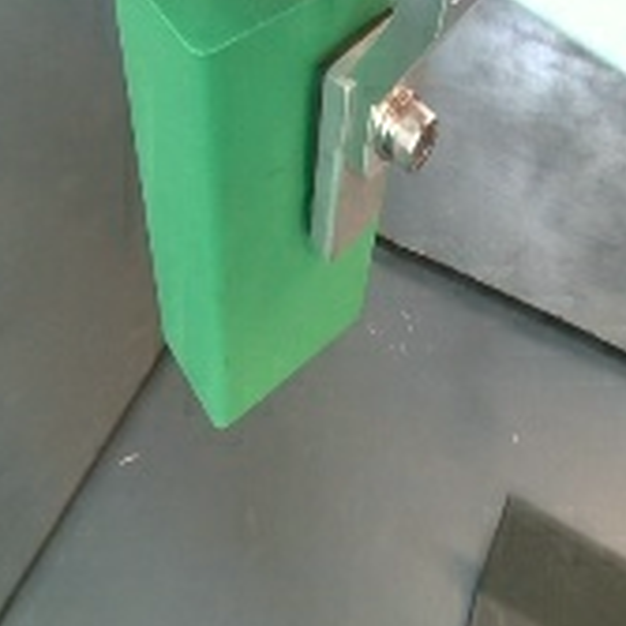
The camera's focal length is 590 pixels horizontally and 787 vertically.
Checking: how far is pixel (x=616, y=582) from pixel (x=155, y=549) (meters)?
My estimate is 0.226 meters.
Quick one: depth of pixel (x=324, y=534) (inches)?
About 12.6 inches.
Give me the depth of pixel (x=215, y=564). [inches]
Somewhere near 12.1 inches.
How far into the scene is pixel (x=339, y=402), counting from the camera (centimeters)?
The depth is 35.9 centimeters.
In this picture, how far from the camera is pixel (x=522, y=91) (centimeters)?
Approximately 38.3 centimeters.
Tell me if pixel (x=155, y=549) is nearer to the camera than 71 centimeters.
yes
